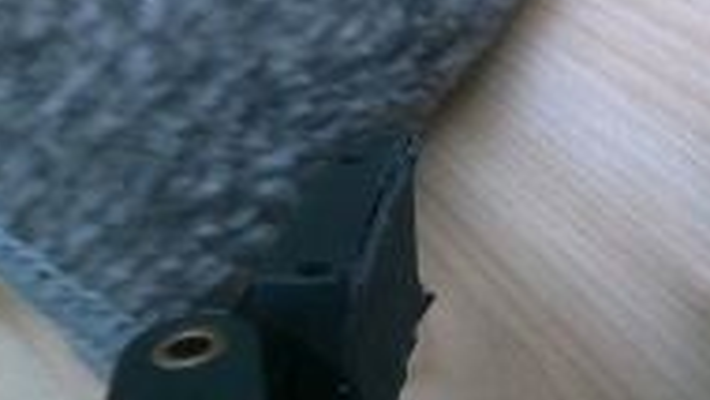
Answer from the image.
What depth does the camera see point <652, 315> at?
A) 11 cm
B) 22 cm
A
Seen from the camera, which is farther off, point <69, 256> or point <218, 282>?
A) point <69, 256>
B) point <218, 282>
A
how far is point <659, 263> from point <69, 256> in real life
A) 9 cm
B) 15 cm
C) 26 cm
A
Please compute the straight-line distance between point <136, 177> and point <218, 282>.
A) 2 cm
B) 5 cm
A
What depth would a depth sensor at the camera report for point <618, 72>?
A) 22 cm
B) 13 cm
B
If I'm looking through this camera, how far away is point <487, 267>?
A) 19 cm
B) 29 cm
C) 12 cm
C
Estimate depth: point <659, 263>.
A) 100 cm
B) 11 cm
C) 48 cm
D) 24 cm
B
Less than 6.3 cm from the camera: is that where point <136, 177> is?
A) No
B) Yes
A
